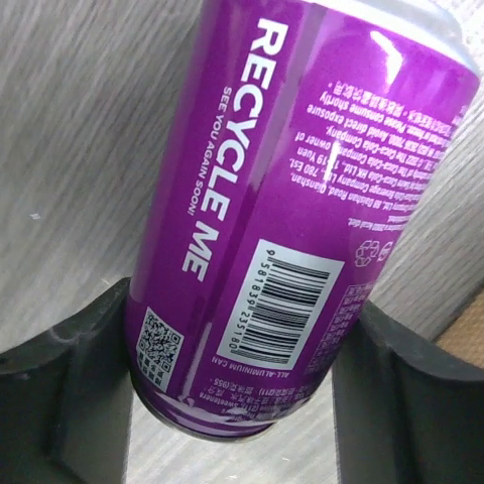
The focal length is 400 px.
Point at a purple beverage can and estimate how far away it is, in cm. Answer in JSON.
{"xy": [322, 110], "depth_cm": 7.2}
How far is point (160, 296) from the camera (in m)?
0.095
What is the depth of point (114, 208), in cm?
14.3
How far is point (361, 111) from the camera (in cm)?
7.2
